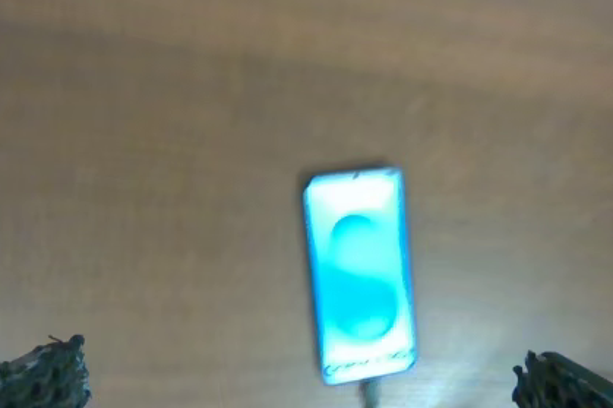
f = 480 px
Question: how far do the fingers have to go forward to get to the phone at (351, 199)
I need it in inches. Just the number.
Answer: 9.9

Question: Should the hand be moved left or right to match up with the phone?
Answer: right

